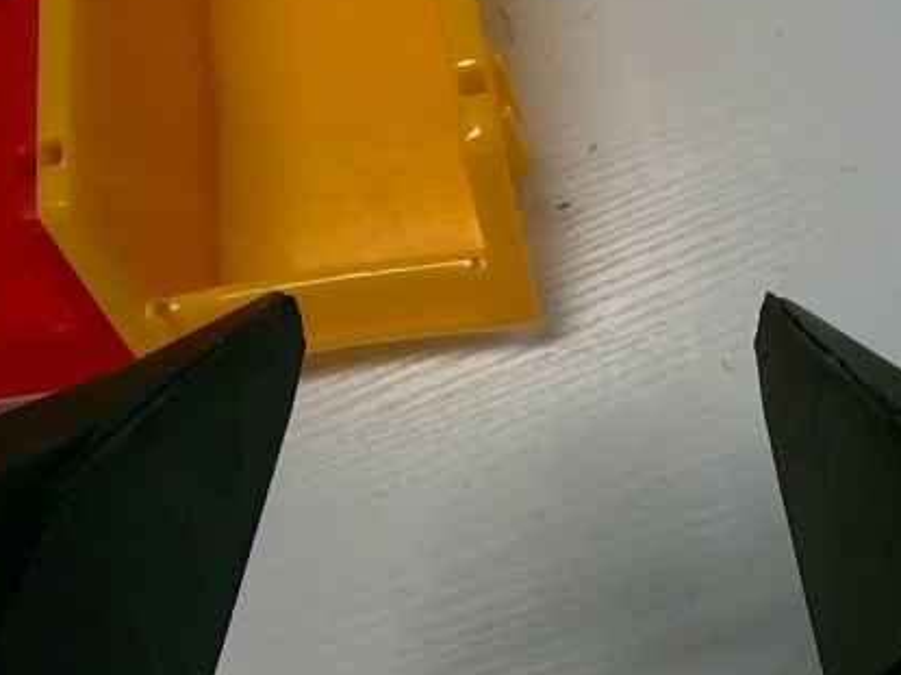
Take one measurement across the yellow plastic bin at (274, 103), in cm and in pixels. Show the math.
True size ≈ 12.0 cm
Opposite edges: (40, 71), (476, 7)
Size in the image = √((476 - 40)² + (71 - 7)²) = 441 px
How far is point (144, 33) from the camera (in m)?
0.267
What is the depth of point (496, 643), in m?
0.257
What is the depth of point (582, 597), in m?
0.257
